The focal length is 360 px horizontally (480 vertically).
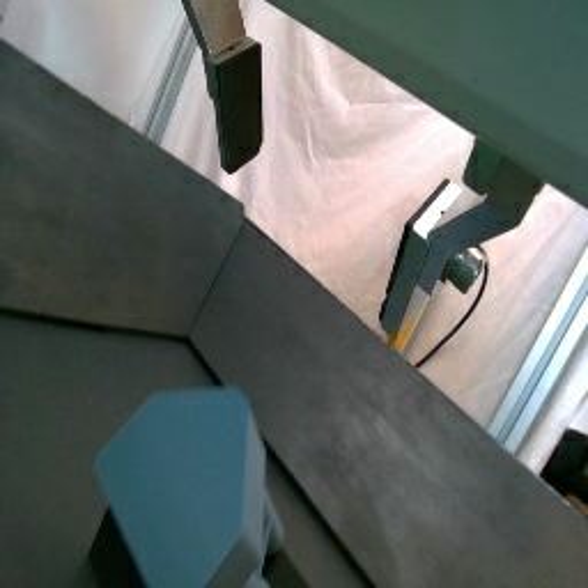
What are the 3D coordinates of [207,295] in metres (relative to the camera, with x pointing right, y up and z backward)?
(-0.122, 0.002, -0.556)

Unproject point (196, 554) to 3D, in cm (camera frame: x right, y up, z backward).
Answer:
(-3.2, -6.9, -12.8)

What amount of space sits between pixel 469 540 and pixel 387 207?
15.86 inches

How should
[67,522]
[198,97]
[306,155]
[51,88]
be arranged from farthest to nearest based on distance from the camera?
1. [198,97]
2. [306,155]
3. [51,88]
4. [67,522]

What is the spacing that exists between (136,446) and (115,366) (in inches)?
10.16

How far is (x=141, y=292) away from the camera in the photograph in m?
0.455

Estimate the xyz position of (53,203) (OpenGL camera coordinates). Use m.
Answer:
(-0.247, 0.074, -0.377)

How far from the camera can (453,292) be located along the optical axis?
0.561 m

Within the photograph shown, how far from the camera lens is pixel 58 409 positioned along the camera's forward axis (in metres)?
0.290

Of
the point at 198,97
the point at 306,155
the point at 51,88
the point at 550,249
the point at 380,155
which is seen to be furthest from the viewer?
the point at 198,97

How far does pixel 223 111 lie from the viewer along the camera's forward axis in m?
0.142

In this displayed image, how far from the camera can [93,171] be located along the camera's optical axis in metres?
0.418

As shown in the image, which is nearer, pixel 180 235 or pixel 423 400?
pixel 423 400

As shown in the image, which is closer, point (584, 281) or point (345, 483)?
point (345, 483)

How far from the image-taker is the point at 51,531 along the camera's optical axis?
0.217 metres

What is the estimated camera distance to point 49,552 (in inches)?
8.20

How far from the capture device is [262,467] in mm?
173

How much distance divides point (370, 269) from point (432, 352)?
14.3 centimetres

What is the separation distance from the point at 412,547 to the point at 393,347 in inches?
9.22

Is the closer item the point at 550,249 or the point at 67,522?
the point at 67,522

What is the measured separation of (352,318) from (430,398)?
13.5cm

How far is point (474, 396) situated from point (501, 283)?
13.1cm

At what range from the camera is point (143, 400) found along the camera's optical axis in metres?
0.364
